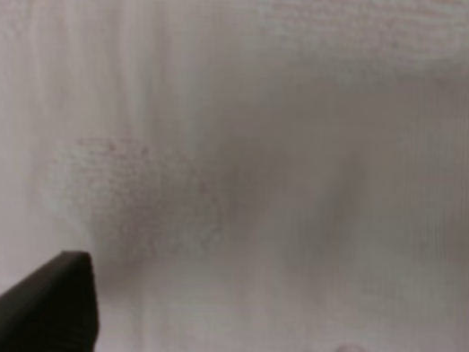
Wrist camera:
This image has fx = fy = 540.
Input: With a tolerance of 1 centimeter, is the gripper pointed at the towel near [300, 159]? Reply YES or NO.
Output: NO
